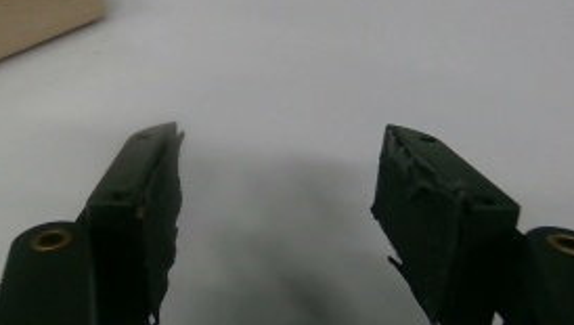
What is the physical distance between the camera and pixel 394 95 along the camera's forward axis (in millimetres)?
165

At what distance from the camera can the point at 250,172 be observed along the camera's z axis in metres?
0.144

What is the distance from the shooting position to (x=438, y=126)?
0.161m

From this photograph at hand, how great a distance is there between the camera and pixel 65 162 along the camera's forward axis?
0.452 ft

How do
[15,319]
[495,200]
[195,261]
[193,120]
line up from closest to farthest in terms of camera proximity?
[15,319] < [495,200] < [195,261] < [193,120]

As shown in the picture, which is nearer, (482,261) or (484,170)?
(482,261)

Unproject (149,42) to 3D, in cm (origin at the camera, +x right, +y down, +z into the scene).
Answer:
(-5.2, -4.5, 16.5)

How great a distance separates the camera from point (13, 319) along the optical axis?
0.170 feet

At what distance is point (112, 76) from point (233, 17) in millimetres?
53

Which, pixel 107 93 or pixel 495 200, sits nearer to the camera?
pixel 495 200

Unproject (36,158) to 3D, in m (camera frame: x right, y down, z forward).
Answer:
(-0.080, -0.001, 0.137)

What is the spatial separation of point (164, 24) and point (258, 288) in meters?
0.106

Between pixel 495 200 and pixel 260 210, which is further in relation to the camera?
pixel 260 210

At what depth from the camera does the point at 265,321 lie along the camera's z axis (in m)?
0.123

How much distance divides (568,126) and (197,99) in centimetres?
12.8

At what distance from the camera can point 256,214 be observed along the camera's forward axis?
13.7 cm

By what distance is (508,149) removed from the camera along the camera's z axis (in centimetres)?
15.9

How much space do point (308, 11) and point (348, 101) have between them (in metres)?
0.046

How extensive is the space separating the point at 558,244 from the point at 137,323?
6.7 cm

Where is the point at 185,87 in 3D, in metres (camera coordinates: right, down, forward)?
(-0.036, -0.027, 0.157)

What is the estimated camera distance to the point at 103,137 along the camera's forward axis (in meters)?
0.144

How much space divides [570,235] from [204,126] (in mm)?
106

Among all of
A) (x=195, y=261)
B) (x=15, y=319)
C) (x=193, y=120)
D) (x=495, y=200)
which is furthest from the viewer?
(x=193, y=120)
